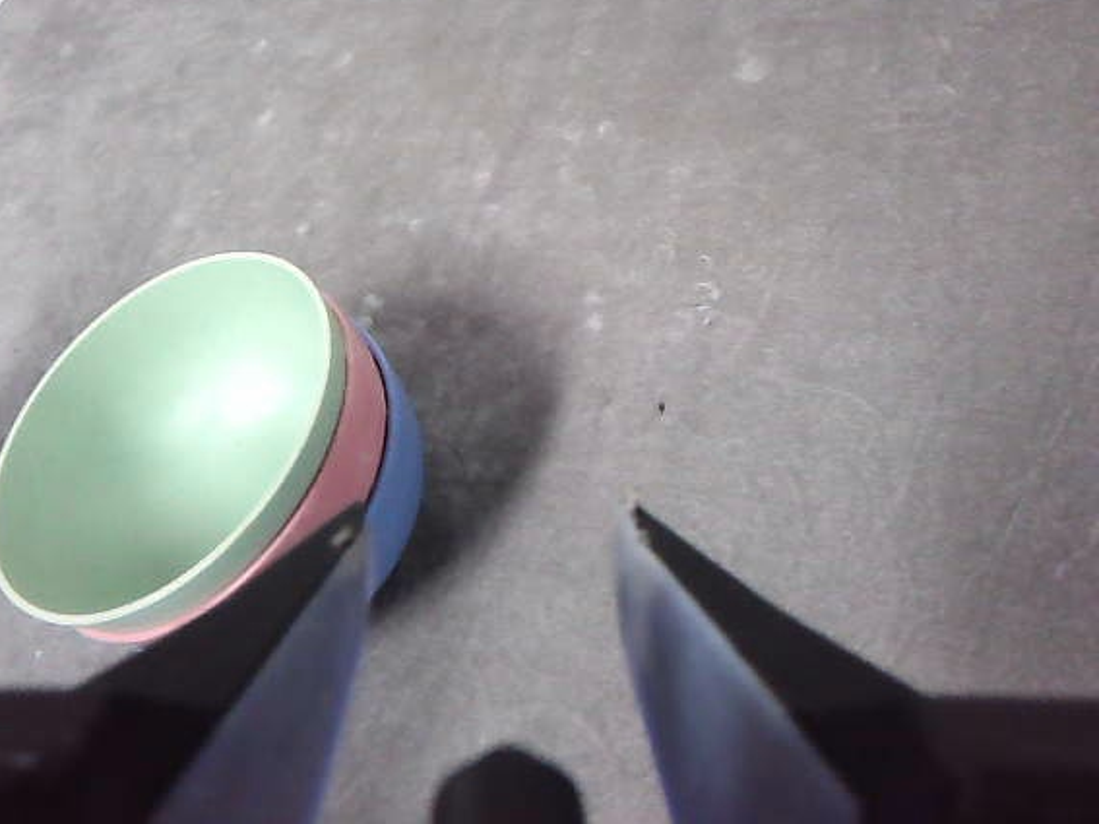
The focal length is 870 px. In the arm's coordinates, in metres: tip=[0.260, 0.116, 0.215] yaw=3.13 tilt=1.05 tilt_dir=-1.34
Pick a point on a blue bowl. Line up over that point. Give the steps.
Blue bowl: pixel (394, 499)
Spot straight below the gripper: (718, 780)
Offset right in the picture ≈ -0.095 m
Offset up in the picture ≈ 0.089 m
Picture right, in the arm's axes = (cos(yaw), sin(yaw)) = (cos(3.13), sin(3.13)) = (-1.000, 0.012)
Picture up, in the arm's axes = (-sin(yaw), cos(yaw)) = (-0.012, -1.000)
Move = offset right * picture right + offset up * picture up = -0.095 * (-1.000, 0.012) + 0.089 * (-0.012, -1.000) = (0.094, -0.090) m
Goal = tip + move = (0.260, 0.116) + (0.094, -0.090) = (0.354, 0.026) m
Length of the move = sqrt(0.094^2 + (-0.090)^2) = 0.130 m
Lined up to begin with (within 0.02 m)? 0.130 >= 0.02, so no
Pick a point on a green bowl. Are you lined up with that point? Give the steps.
Green bowl: pixel (171, 441)
Spot straight below the gripper: (718, 780)
Offset right in the picture ≈ -0.213 m
Offset up in the picture ≈ 0.141 m
Picture right, in the arm's axes = (cos(yaw), sin(yaw)) = (cos(3.13), sin(3.13)) = (-1.000, 0.012)
Picture up, in the arm's axes = (-sin(yaw), cos(yaw)) = (-0.012, -1.000)
Move = offset right * picture right + offset up * picture up = -0.213 * (-1.000, 0.012) + 0.141 * (-0.012, -1.000) = (0.211, -0.144) m
Goal = tip + move = (0.260, 0.116) + (0.211, -0.144) = (0.471, -0.028) m
Length of the move = sqrt(0.211^2 + (-0.144)^2) = 0.255 m
Lined up (within 0.02 m)? 0.255 >= 0.02, so no
